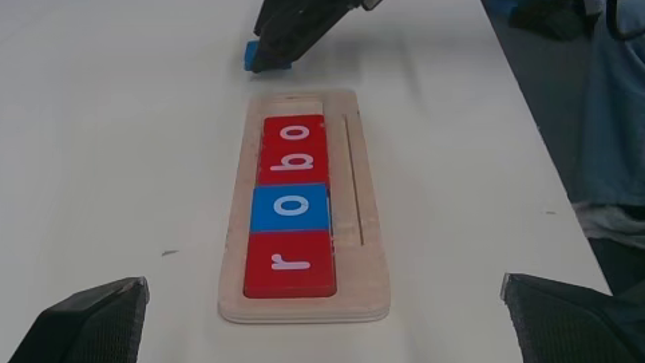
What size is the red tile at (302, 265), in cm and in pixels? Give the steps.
Physical span ≈ 3.1 cm
Endpoints: (246, 265), (333, 265)
Span in the image = 333 − 246 = 87 px
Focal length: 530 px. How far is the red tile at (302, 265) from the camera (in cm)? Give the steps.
Distance = focal length × physical span ÷ span in the image = 530 × 3.1 ÷ 87 = 18.9 cm
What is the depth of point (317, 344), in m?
0.169
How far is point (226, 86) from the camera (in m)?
0.309
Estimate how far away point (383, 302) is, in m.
0.175
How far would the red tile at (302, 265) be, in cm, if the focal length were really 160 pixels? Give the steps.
Distance = focal length × physical span ÷ span in the image = 160 × 3.1 ÷ 87 = 5.7 cm
